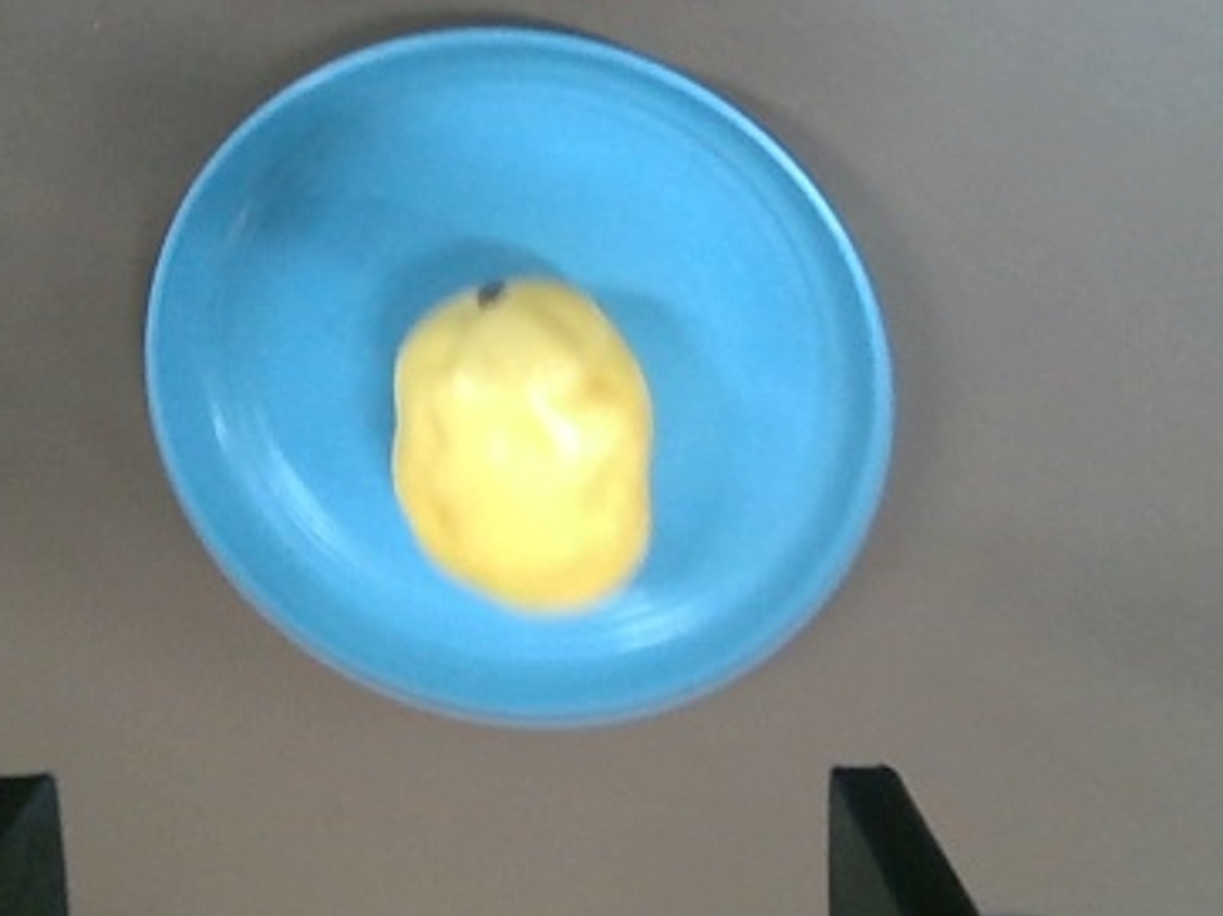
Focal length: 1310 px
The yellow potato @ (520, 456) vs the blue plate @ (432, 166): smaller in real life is the yellow potato.
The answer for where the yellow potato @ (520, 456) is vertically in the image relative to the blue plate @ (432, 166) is down.
